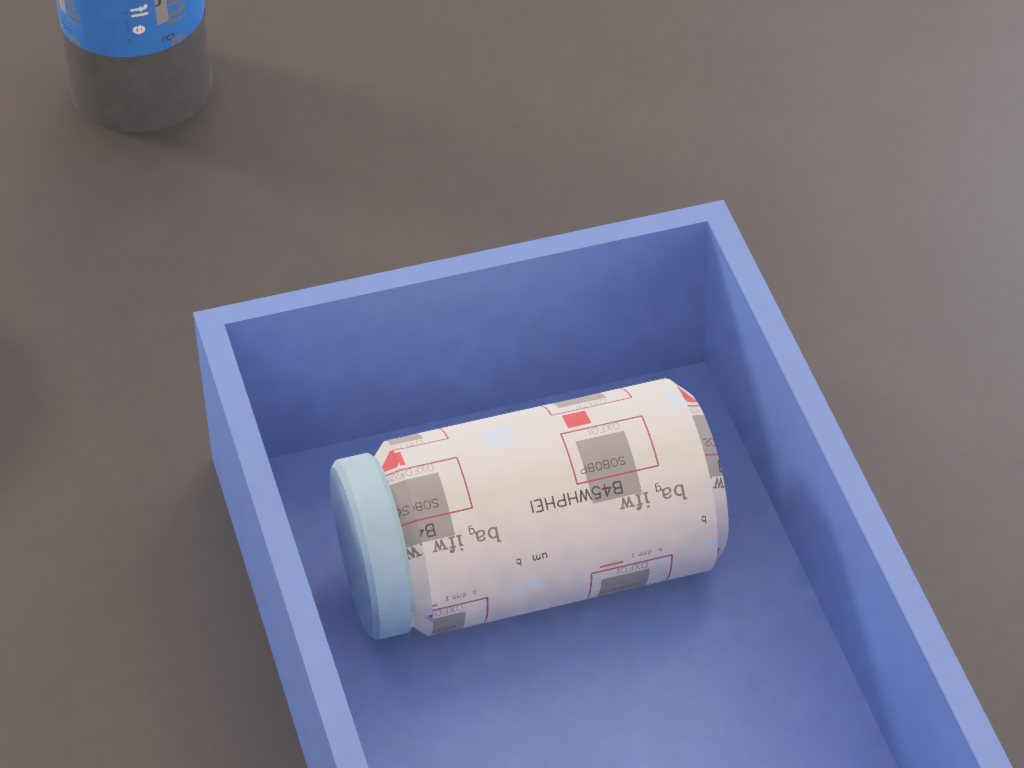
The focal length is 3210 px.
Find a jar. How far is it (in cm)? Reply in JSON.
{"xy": [530, 510], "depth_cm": 109.2}
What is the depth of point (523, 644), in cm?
112.9
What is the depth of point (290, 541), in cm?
106.9
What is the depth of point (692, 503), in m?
1.103
